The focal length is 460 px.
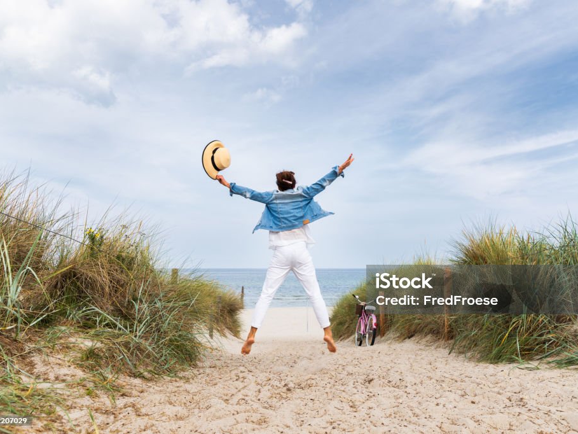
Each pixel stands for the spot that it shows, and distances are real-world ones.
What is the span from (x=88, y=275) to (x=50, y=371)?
136 centimetres

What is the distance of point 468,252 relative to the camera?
7.06 meters

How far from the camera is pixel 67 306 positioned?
487cm

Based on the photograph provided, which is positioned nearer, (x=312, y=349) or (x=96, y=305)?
(x=96, y=305)

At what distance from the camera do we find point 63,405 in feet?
11.5

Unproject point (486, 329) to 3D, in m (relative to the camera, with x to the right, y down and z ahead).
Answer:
(2.47, 1.40, 5.61)

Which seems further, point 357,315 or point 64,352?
point 357,315

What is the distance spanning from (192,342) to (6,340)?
1.99m

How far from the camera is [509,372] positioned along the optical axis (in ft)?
15.3

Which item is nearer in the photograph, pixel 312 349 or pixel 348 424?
pixel 348 424

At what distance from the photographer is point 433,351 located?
6.46m

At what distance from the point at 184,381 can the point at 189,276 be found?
6.65 feet

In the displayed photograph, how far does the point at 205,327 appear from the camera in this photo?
5843 millimetres

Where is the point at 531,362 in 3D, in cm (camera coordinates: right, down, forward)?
(269, 161, 497)

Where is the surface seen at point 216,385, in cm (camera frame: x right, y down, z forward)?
(-74, 173, 470)

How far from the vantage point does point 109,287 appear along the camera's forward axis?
202 inches

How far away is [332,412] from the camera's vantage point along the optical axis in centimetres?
368

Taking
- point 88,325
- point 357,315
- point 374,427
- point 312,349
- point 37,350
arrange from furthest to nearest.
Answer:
1. point 357,315
2. point 312,349
3. point 88,325
4. point 37,350
5. point 374,427

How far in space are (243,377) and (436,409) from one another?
2.06 metres

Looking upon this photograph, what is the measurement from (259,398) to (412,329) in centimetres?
418

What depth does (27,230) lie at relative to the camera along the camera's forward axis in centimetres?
521

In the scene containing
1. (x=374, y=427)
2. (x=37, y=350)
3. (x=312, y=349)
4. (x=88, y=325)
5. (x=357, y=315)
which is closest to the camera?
(x=374, y=427)

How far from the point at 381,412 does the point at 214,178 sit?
298cm
